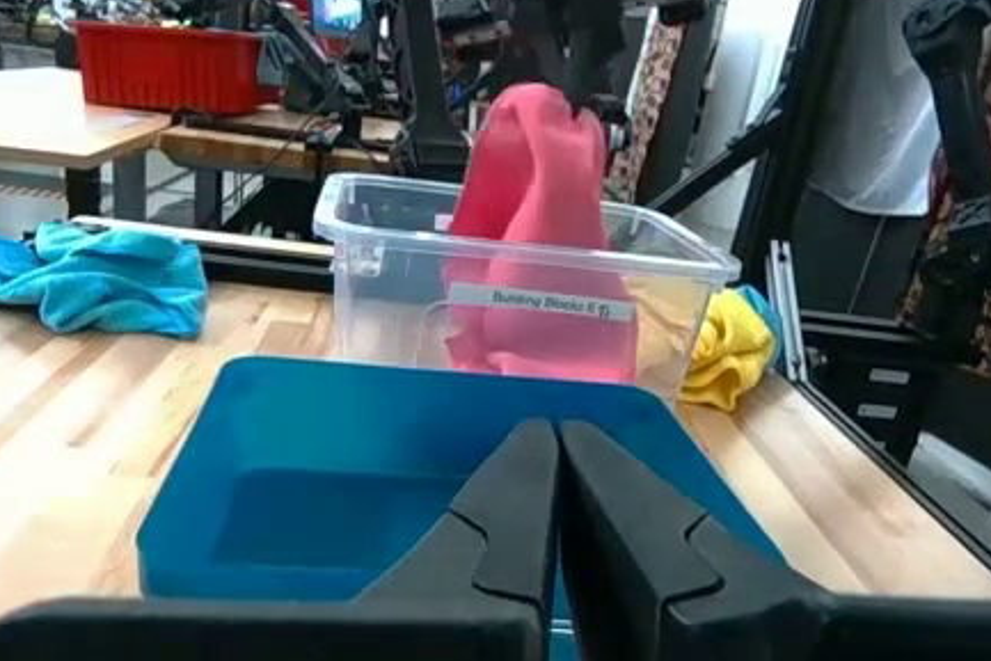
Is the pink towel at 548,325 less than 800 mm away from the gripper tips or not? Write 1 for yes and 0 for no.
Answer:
1
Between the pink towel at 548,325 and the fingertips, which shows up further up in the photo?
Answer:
the pink towel at 548,325
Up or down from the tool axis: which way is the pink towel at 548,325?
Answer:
down
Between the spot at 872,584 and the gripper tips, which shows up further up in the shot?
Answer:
the gripper tips
